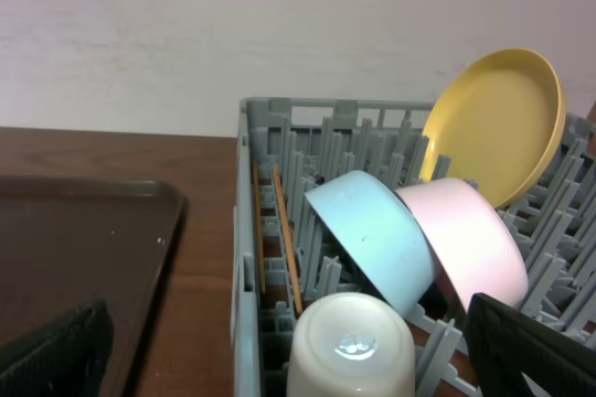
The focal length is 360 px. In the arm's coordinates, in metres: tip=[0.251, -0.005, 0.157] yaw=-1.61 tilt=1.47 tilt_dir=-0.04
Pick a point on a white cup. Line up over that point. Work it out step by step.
White cup: pixel (352, 356)
Spot straight below the gripper: below the picture
Error right in the picture ≈ 0.035 m
Error up in the picture ≈ 0.037 m
Picture right, in the arm's axes = (cos(yaw), sin(yaw)) = (cos(-1.61), sin(-1.61)) = (-0.039, -0.999)
Picture up, in the arm's axes = (-sin(yaw), cos(yaw)) = (0.999, -0.039)
Move = error right × picture right + error up × picture up = 0.035 × (-0.039, -0.999) + 0.037 × (0.999, -0.039) = (0.036, -0.036) m
New position = tip + move = (0.251, -0.005) + (0.036, -0.036) = (0.287, -0.041) m
Distance to move = √(0.036² + (-0.036)²) = 0.051 m
Lined up already (within 0.02 m)? 0.051 ≥ 0.02, so no
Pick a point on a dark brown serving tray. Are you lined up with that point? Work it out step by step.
Dark brown serving tray: pixel (50, 243)
Spot straight below the gripper: below the picture
Error right in the picture ≈ -0.225 m
Error up in the picture ≈ 0.214 m
Picture right, in the arm's axes = (cos(yaw), sin(yaw)) = (cos(-1.61), sin(-1.61)) = (-0.039, -0.999)
Picture up, in the arm's axes = (-sin(yaw), cos(yaw)) = (0.999, -0.039)
Move = error right × picture right + error up × picture up = -0.225 × (-0.039, -0.999) + 0.214 × (0.999, -0.039) = (0.223, 0.216) m
New position = tip + move = (0.251, -0.005) + (0.223, 0.216) = (0.474, 0.211) m
Distance to move = √(0.223² + 0.216²) = 0.310 m
Lined up (within 0.02 m)? 0.310 ≥ 0.02, so no
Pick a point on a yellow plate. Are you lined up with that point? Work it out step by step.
Yellow plate: pixel (495, 126)
Spot straight below the gripper: below the picture
Error right in the picture ≈ 0.227 m
Error up in the picture ≈ 0.303 m
Picture right, in the arm's axes = (cos(yaw), sin(yaw)) = (cos(-1.61), sin(-1.61)) = (-0.039, -0.999)
Picture up, in the arm's axes = (-sin(yaw), cos(yaw)) = (0.999, -0.039)
Move = error right × picture right + error up × picture up = 0.227 × (-0.039, -0.999) + 0.303 × (0.999, -0.039) = (0.294, -0.239) m
New position = tip + move = (0.251, -0.005) + (0.294, -0.239) = (0.545, -0.244) m
Distance to move = √(0.294² + (-0.239)²) = 0.379 m
Lined up (within 0.02 m)? 0.379 ≥ 0.02, so no
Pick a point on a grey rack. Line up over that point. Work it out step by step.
Grey rack: pixel (357, 145)
Spot straight below the gripper: below the picture
Error right in the picture ≈ 0.108 m
Error up in the picture ≈ 0.409 m
Picture right, in the arm's axes = (cos(yaw), sin(yaw)) = (cos(-1.61), sin(-1.61)) = (-0.039, -0.999)
Picture up, in the arm's axes = (-sin(yaw), cos(yaw)) = (0.999, -0.039)
Move = error right × picture right + error up × picture up = 0.108 × (-0.039, -0.999) + 0.409 × (0.999, -0.039) = (0.404, -0.124) m
New position = tip + move = (0.251, -0.005) + (0.404, -0.124) = (0.655, -0.129) m
Distance to move = √(0.404² + (-0.124)²) = 0.423 m
Lined up already (within 0.02 m)? 0.423 ≥ 0.02, so no
